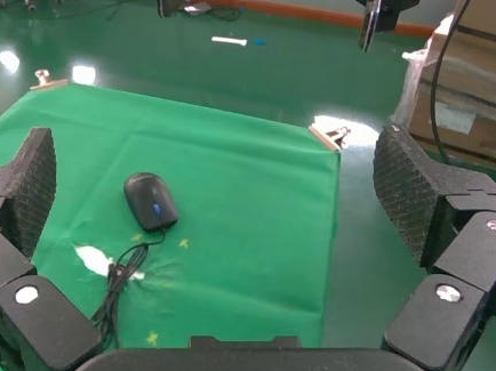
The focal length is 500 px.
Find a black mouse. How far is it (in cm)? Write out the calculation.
Position in the image: (152, 200)
Edge pixels: (139, 173), (161, 230)
Apparent span = √((161 - 139)² + (230 - 173)²) = 61 px
Actual span ≈ 8.4 cm
Depth = focal length × actual span / apparent span = 500 × 8.4 / 61 = 68.9 cm
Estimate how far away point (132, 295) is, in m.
0.587
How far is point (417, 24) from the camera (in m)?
3.029
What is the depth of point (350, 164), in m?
1.998
